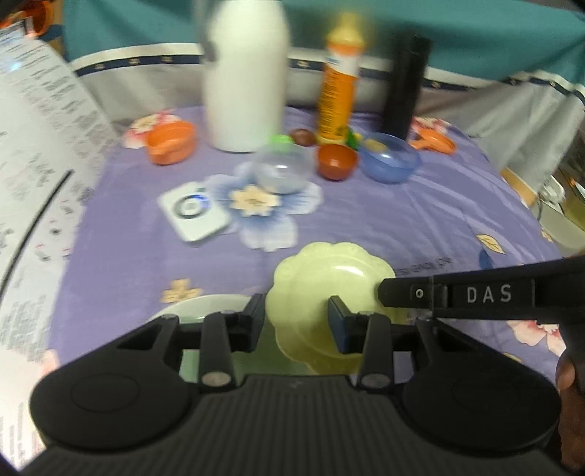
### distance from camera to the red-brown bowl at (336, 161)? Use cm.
The camera is 40.2 cm from the red-brown bowl at (336, 161).

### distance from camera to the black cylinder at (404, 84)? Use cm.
The camera is 38.9 cm from the black cylinder at (404, 84).

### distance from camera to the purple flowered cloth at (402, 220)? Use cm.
The camera is 34.9 cm from the purple flowered cloth at (402, 220).

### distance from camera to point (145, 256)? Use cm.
The camera is 27.8 cm from point (145, 256).

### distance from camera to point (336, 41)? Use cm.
The camera is 31.7 cm from point (336, 41).

